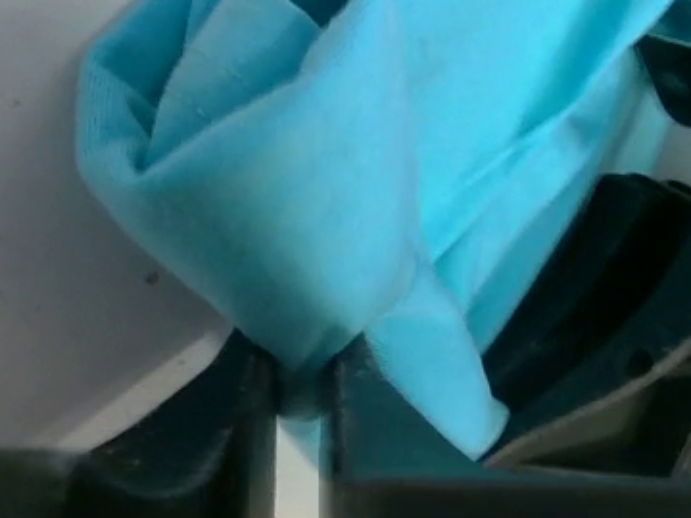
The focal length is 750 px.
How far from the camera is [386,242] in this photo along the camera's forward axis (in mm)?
124

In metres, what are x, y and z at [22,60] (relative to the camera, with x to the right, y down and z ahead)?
(-0.043, -0.027, 0.099)

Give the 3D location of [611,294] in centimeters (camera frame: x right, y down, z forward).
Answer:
(8.1, 1.1, 22.9)

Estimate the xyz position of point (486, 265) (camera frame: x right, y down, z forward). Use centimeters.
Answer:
(4.0, 0.2, 21.3)

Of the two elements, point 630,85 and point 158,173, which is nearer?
point 158,173

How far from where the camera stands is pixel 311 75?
99 millimetres

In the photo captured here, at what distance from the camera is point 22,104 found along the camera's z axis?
0.101m

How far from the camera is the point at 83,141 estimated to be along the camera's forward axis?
0.335 feet

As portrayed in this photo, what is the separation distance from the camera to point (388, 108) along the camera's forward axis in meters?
0.113

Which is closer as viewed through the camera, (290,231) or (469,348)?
(290,231)

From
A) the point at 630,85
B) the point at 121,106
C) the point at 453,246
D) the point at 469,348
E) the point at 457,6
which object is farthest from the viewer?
the point at 630,85

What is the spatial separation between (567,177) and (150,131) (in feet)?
0.480

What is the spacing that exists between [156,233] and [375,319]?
4.5 centimetres

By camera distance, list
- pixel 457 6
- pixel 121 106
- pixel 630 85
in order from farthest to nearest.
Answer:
1. pixel 630 85
2. pixel 457 6
3. pixel 121 106

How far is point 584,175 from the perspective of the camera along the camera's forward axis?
233 millimetres

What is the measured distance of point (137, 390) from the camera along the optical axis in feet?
0.467

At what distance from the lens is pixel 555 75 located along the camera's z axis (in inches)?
7.56

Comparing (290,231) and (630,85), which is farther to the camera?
(630,85)

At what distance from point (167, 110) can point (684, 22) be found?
0.161 metres

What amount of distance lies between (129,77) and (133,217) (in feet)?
0.069

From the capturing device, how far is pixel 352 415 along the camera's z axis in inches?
3.61

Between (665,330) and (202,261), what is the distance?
5.80 inches
